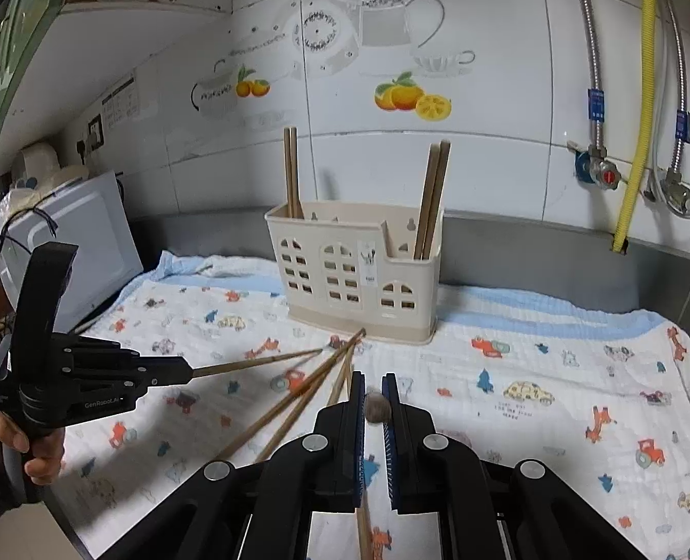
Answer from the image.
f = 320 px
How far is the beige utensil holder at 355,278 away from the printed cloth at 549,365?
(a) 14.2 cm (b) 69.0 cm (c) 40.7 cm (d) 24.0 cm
d

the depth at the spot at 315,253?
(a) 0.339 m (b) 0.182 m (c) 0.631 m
a

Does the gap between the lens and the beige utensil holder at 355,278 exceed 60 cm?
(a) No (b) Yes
a

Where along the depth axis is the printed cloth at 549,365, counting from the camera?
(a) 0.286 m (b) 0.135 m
a

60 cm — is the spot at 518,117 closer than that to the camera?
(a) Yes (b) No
a

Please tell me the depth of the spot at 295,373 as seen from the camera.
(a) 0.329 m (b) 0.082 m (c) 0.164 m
a

